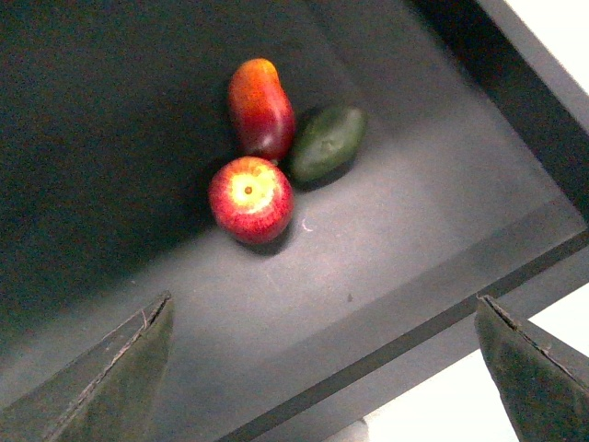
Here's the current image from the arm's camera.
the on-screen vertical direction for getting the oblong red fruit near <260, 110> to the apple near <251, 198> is down
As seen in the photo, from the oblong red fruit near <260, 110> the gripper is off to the right.
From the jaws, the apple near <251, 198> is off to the left as seen in the photo.
